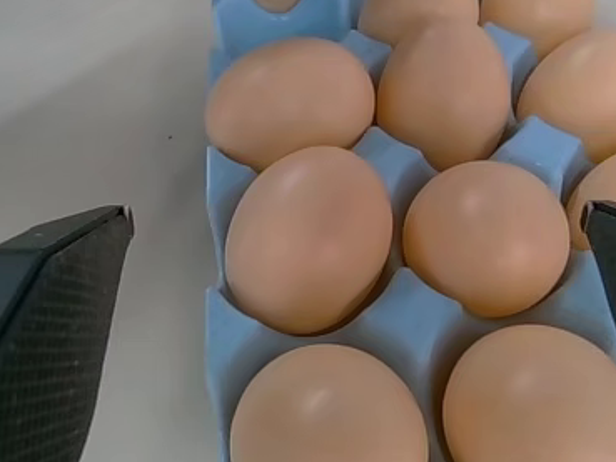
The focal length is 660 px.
Question: How far are the spot at pixel [272, 204] and the spot at pixel [373, 185] from each other?
(a) 0.8 centimetres
(b) 1.3 centimetres
(c) 2.3 centimetres
(d) 0.4 centimetres
Answer: (c)

Question: Depth reading at the spot at pixel [14, 447]?
(a) 4.1 centimetres
(b) 1.6 centimetres
(c) 6.6 centimetres
(d) 2.6 centimetres
Answer: (c)

Question: How far off is the spot at pixel [272, 204] from whoever took this picture?
(a) 14.9 centimetres
(b) 9.1 centimetres
(c) 24.4 centimetres
Answer: (a)

